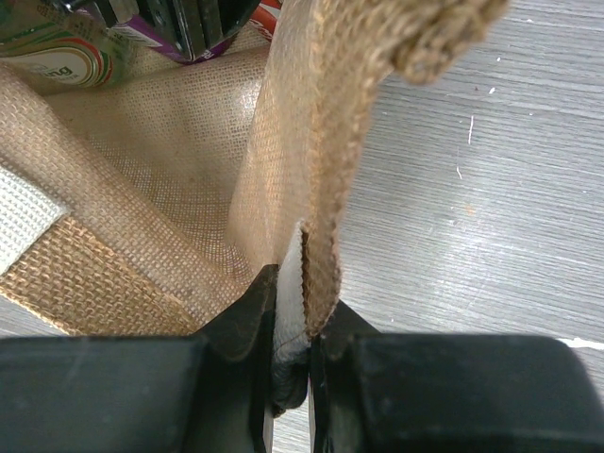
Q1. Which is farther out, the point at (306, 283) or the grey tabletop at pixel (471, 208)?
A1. The grey tabletop at pixel (471, 208) is the more distant one.

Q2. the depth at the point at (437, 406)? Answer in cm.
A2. Roughly 3 centimetres.

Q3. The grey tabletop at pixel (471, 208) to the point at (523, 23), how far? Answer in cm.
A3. Looks like 11 centimetres.

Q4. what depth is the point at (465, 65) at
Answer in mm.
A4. Its depth is about 218 millimetres.

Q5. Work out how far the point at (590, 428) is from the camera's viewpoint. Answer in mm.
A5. Estimated at 29 millimetres.

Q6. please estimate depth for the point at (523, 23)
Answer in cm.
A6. Roughly 21 centimetres.

